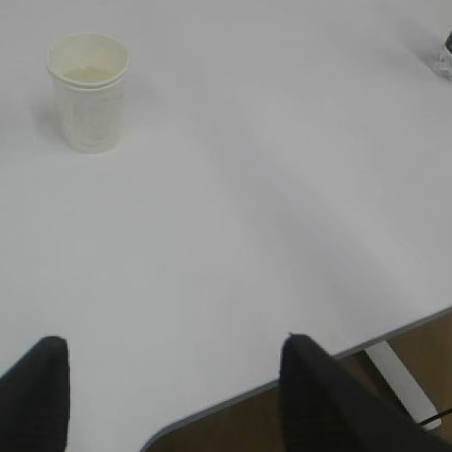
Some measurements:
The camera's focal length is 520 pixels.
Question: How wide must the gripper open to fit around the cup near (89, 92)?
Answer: 59mm

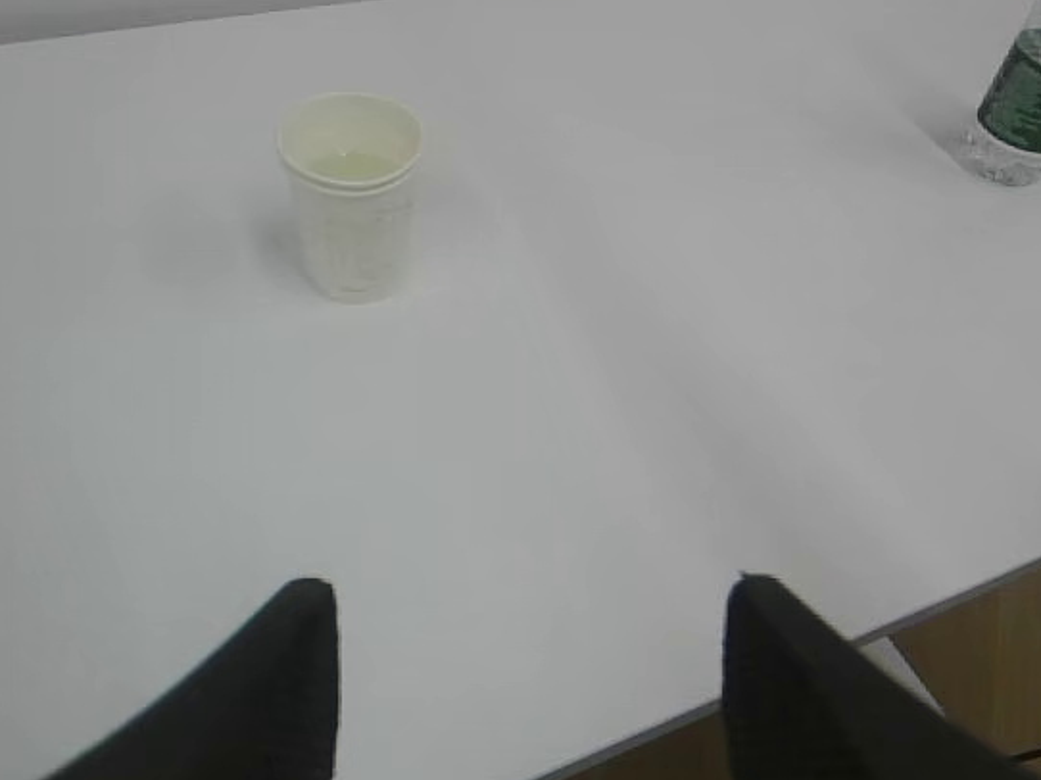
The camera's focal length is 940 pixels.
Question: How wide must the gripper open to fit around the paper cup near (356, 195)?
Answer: 58mm

